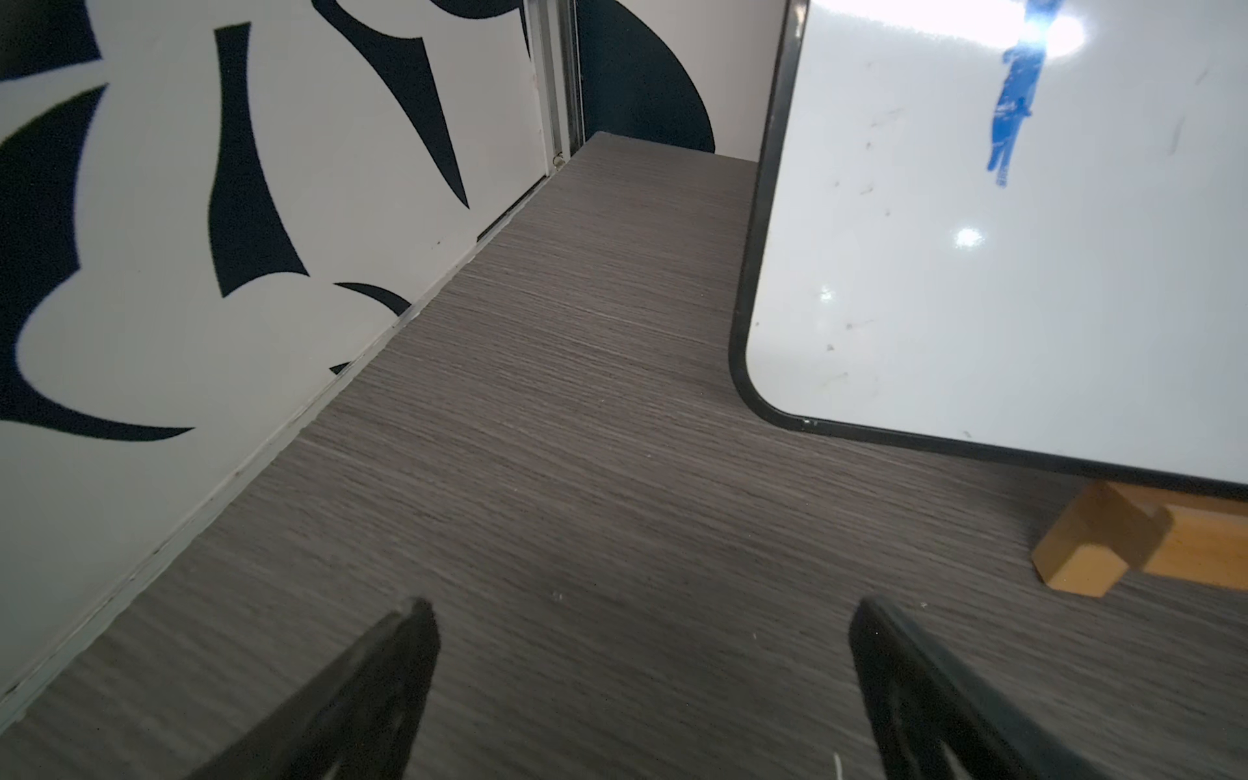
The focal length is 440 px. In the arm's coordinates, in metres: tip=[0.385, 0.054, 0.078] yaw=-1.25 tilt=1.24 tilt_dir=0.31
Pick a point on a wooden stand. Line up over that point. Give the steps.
Wooden stand: pixel (1120, 534)
Spot straight below the gripper: (623, 690)
Gap right in the picture: about 0.156 m
Gap up in the picture: about 0.032 m
Picture right, in the arm's axes = (cos(yaw), sin(yaw)) = (cos(-1.25), sin(-1.25)) = (0.315, -0.949)
Picture up, in the arm's axes = (-sin(yaw), cos(yaw)) = (0.949, 0.315)
Move = gap right * picture right + gap up * picture up = 0.156 * (0.315, -0.949) + 0.032 * (0.949, 0.315) = (0.080, -0.138) m
New position = tip + move = (0.385, 0.054) + (0.080, -0.138) = (0.465, -0.084) m
Distance to move = sqrt(0.080^2 + (-0.138)^2) = 0.160 m
Already lined up (within 0.02 m)? 0.160 >= 0.02, so no
